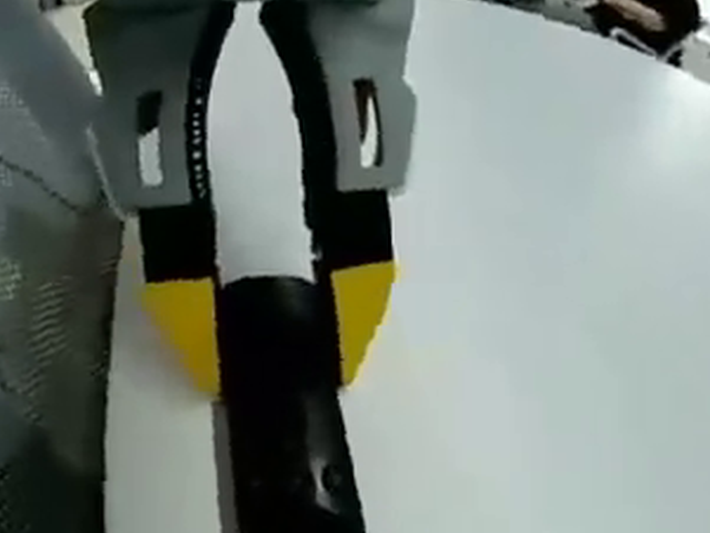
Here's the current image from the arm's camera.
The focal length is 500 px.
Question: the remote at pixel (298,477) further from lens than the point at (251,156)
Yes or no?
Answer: No.

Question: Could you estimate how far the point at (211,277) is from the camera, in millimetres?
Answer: 139 millimetres.

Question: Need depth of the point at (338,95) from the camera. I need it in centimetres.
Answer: 14.1 centimetres.

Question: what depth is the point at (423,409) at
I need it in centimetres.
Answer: 17.0 centimetres.

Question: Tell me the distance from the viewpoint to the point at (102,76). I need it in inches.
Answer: 4.7 inches.

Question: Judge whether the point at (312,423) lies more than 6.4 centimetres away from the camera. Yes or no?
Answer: Yes.

